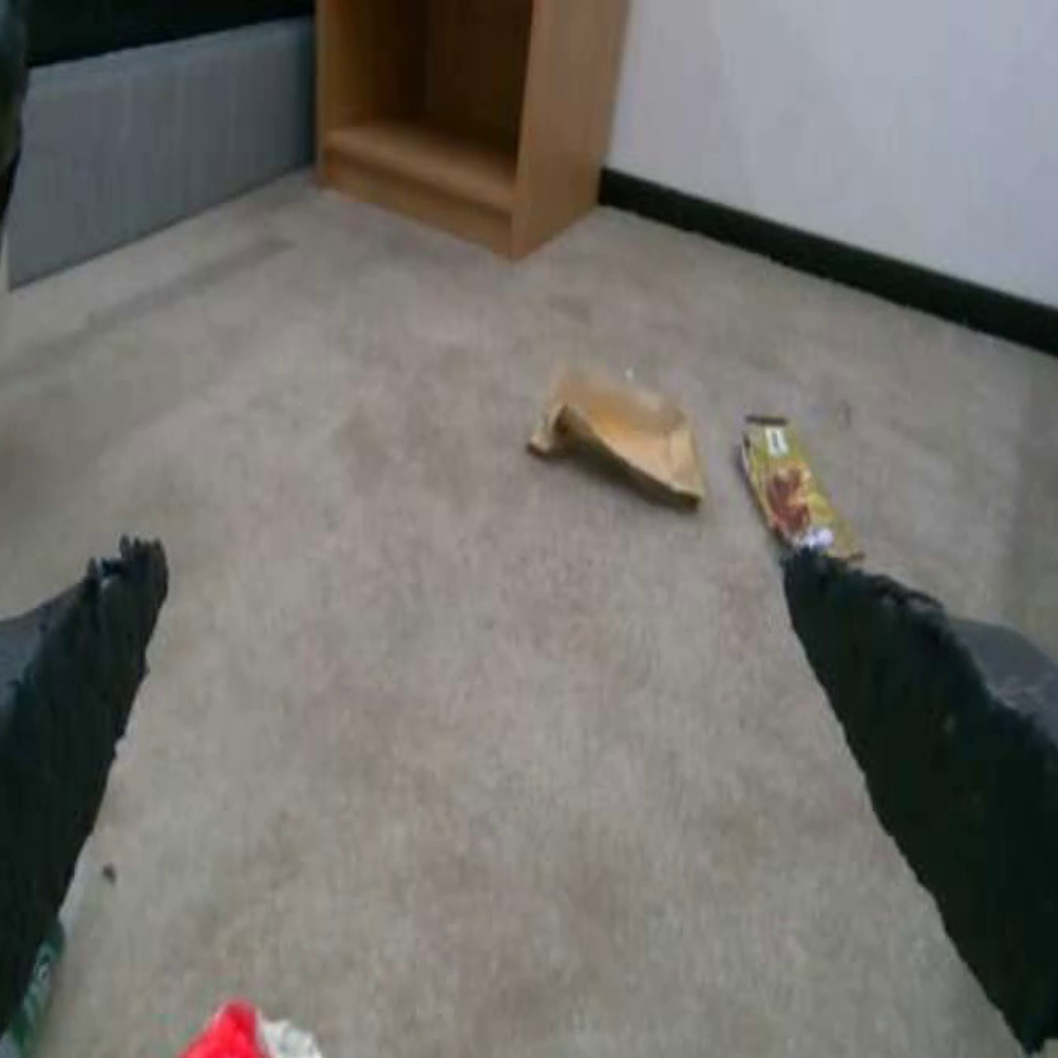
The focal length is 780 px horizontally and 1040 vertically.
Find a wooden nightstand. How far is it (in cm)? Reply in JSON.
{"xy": [464, 119], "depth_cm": 145.8}
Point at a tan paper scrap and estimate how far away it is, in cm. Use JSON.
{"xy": [624, 434], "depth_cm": 78.1}
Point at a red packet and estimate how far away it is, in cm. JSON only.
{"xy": [251, 1041], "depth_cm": 38.7}
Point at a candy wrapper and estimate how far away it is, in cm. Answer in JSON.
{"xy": [791, 482], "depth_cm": 80.5}
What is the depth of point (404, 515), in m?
0.750
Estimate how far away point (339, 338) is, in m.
0.986
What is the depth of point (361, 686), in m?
0.601
